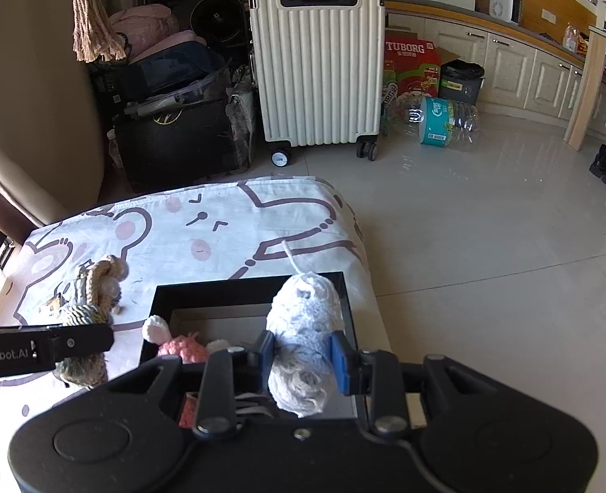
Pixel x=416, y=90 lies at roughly 99.8 centimeters from the camera.
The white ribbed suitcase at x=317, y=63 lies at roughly 68.8 centimeters from the camera.
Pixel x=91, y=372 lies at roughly 12.7 centimeters from the camera.
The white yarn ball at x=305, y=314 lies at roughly 14.0 centimeters from the camera.
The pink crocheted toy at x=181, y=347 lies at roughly 24.7 centimeters from the camera.
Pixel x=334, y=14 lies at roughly 58.7 centimeters from the camera.
